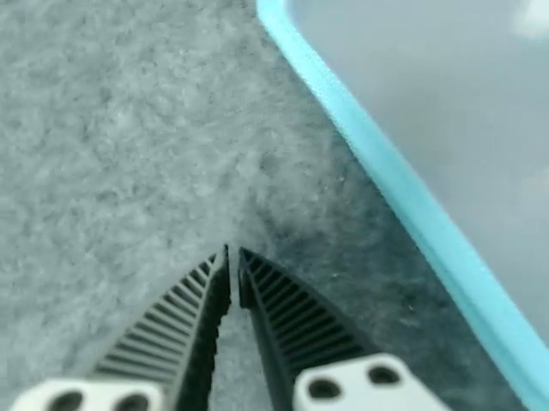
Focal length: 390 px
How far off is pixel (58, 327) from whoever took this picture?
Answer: 144 millimeters
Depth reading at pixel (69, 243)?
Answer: 150 millimeters
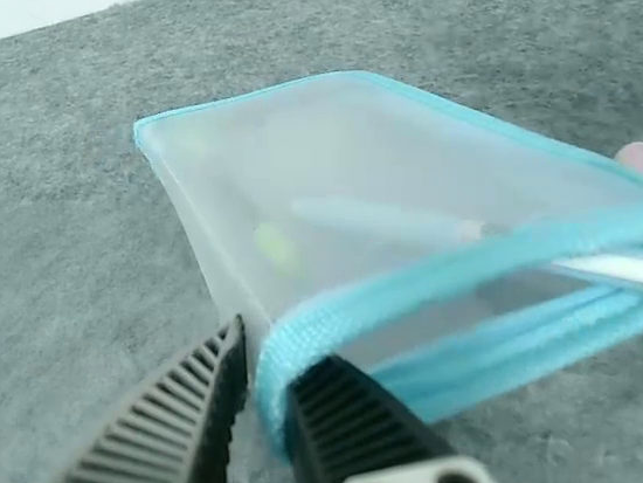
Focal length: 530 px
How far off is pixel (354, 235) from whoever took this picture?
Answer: 201 millimeters
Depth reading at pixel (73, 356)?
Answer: 213 millimeters
